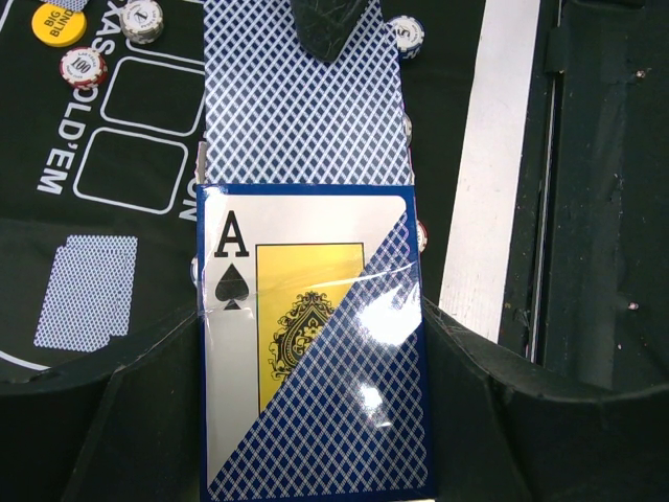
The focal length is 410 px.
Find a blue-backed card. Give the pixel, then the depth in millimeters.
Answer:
[303,115], 127 millimeters

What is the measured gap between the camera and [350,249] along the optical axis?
120 mm

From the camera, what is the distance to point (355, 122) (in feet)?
0.425

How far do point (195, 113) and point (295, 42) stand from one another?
11.55 inches

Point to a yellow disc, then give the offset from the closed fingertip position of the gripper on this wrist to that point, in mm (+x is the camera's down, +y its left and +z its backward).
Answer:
[58,21], offset (-249, 267, -253)

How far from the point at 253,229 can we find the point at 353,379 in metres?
0.050

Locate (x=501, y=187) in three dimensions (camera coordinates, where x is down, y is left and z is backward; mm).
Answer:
(-65, -162, -392)

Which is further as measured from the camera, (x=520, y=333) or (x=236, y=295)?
(x=520, y=333)

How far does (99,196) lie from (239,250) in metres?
0.323

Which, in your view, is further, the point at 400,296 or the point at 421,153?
the point at 421,153

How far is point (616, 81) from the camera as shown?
0.417 m

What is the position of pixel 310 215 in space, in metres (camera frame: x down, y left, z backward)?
(-0.012, 0.006, -0.120)

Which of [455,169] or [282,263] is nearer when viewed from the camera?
[282,263]

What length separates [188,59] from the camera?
1.328ft

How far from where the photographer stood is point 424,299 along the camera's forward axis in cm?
12.4

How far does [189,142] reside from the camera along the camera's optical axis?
38.7 cm

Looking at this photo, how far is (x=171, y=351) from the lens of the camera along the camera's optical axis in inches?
3.63

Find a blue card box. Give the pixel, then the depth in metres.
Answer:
(314, 345), 0.113 metres

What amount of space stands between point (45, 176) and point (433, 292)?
0.370 metres

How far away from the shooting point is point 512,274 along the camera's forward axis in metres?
0.377
